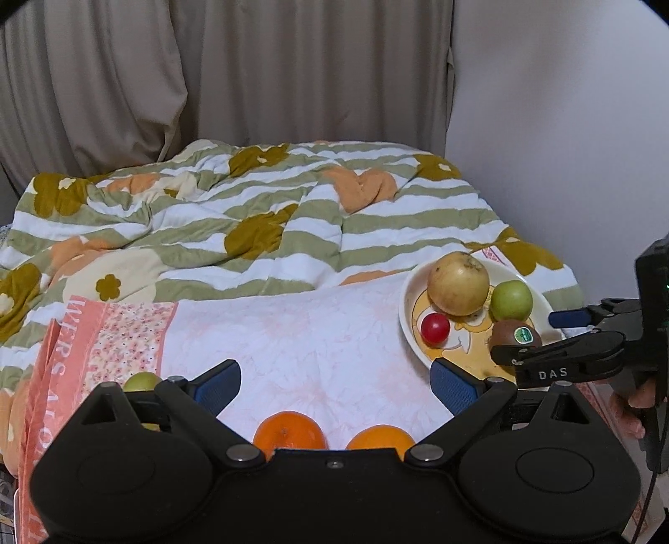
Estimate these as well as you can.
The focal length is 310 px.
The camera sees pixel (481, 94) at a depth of 90.6 centimetres.
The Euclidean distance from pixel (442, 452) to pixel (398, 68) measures 146.3 centimetres.
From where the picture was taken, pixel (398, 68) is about 108.8 centimetres away.
